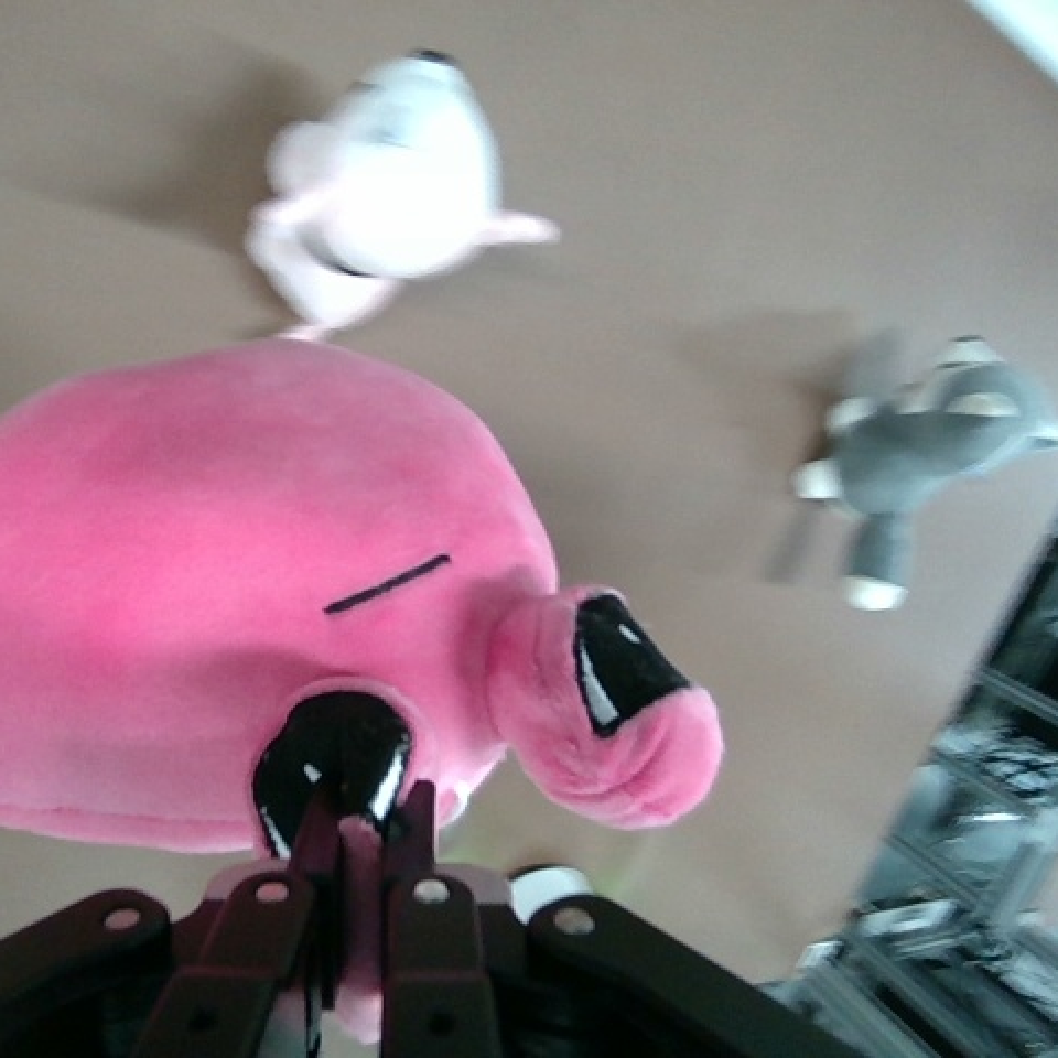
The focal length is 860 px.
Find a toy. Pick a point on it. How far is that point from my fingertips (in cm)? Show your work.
Where the fingertips would meet: at (372, 861), depth ~ 16.4 cm
Toy: at (386, 186), depth ~ 42.0 cm
Forward = object depth - fingertip depth = 42.0 - 16.4 = 25.6 cm
Right of the fingertips ~ -0.9 cm
Down from the fingertips ~ -23.6 cm
Total distance = sqrt(forward**2 + right**2 + down**2) = sqrt(25.6**2 + (-0.9)**2 + (-23.6)**2) = 34.8 cm
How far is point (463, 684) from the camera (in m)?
0.18
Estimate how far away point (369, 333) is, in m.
0.62
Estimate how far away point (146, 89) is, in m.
0.50
